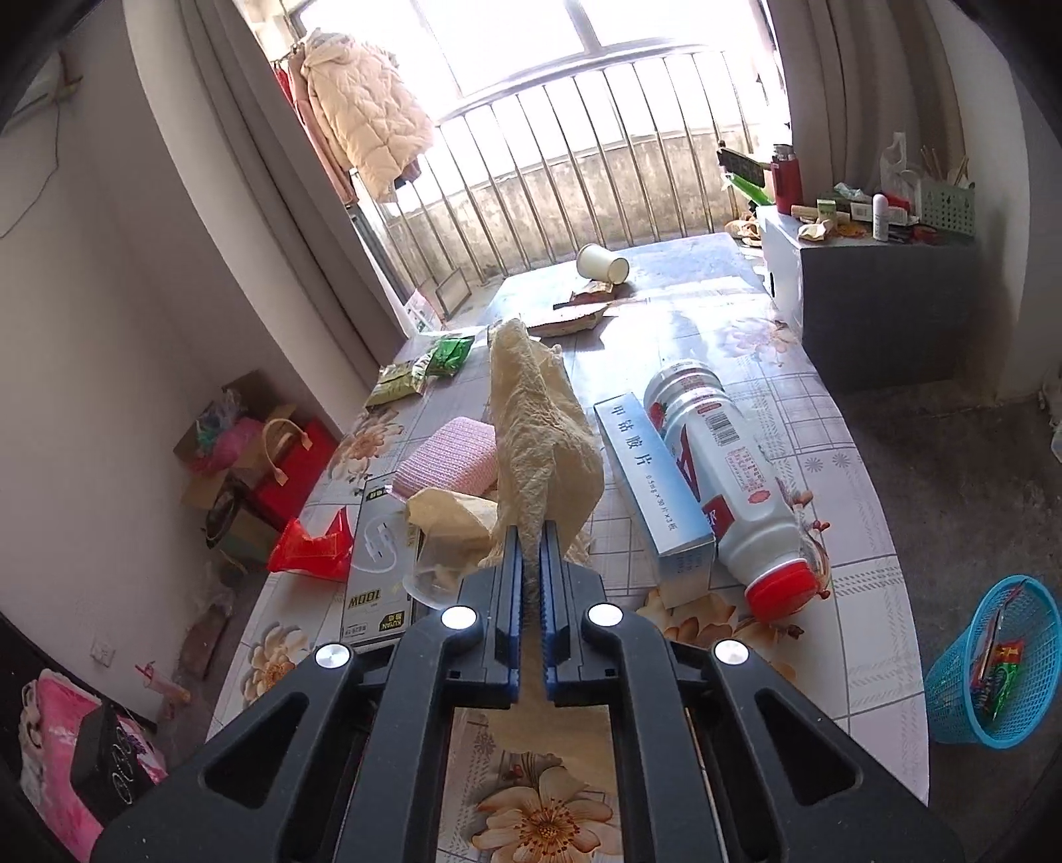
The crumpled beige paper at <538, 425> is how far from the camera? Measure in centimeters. 13.6 centimeters.
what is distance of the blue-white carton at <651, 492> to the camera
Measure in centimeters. 21.6 centimeters.
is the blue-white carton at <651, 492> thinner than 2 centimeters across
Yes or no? No.
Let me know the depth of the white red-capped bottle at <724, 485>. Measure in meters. 0.217 meters.
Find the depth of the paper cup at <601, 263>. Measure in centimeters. 68.4 centimeters.
